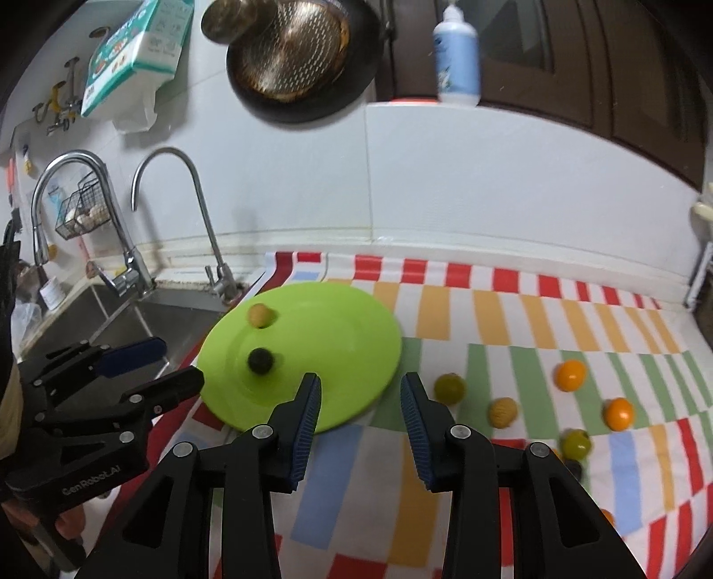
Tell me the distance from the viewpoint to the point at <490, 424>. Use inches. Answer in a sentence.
The point at <490, 424> appears at a camera distance of 8.0 inches.

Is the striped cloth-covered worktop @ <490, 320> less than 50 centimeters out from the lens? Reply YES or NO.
YES.

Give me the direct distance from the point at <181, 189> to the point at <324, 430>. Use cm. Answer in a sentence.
Measured point to point, the point at <181, 189> and the point at <324, 430> are 50.2 centimeters apart.

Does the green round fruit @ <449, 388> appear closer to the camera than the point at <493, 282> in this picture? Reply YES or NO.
YES.

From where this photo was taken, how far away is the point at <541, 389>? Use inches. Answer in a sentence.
The point at <541, 389> lies at roughly 8.7 inches from the camera.

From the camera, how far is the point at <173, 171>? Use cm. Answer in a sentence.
Relative to the camera, the point at <173, 171> sits at a depth of 39.2 centimeters.

